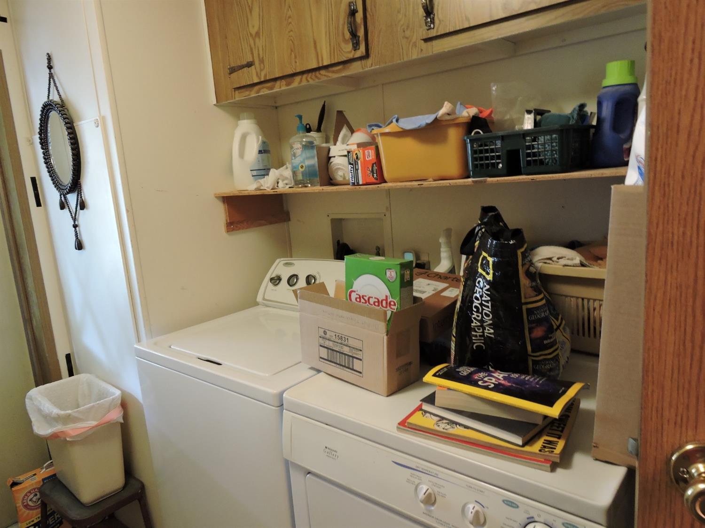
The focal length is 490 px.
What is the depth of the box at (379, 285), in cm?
116.7
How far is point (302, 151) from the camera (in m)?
1.525
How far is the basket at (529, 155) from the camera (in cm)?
115.1
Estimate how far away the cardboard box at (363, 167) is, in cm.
141.7
